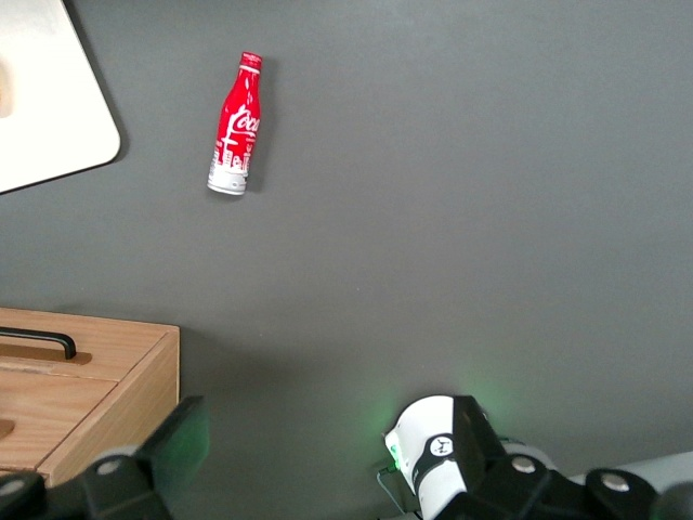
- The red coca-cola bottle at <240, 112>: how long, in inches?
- The length of the red coca-cola bottle at <240, 112> is about 7.4 in.
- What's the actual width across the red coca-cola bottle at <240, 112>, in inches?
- The true width of the red coca-cola bottle at <240, 112> is 1.9 in.
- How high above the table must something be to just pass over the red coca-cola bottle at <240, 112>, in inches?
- The top of the red coca-cola bottle at <240, 112> is 2.0 in above the table.
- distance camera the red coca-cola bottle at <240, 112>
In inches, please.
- Measured from the camera, the red coca-cola bottle at <240, 112> is 21.8 in away.
